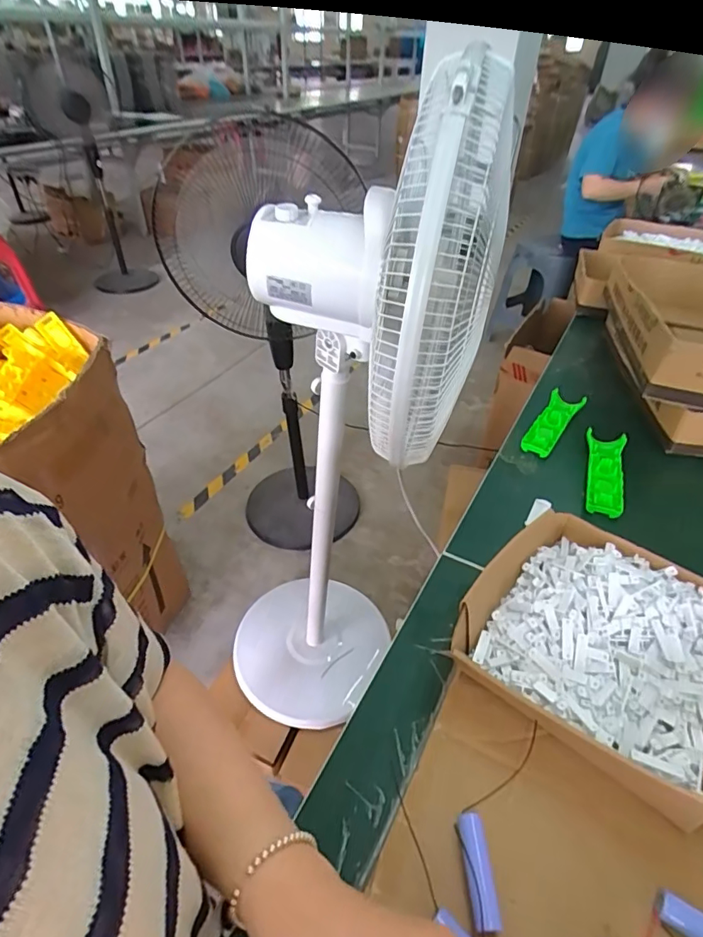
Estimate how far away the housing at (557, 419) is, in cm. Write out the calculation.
Edge pixels: (583, 397), (543, 459)
Actual size ≈ 11.5 cm
Size in the image = √((583 − 543)² + (459 − 397)²) = 74 px
Focal length ≈ 500 px
Depth = focal length × actual size ÷ size in the image = 500 × 11.5 ÷ 74 = 77.7 cm
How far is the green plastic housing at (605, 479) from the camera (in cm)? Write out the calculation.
Edge pixels: (591, 428), (587, 513)
Actual size ≈ 11.8 cm
Size in the image = √((591 − 587)² + (513 − 428)²) = 85 px
Depth = focal length × actual size ÷ size in the image = 500 × 11.8 ÷ 85 = 69.4 cm
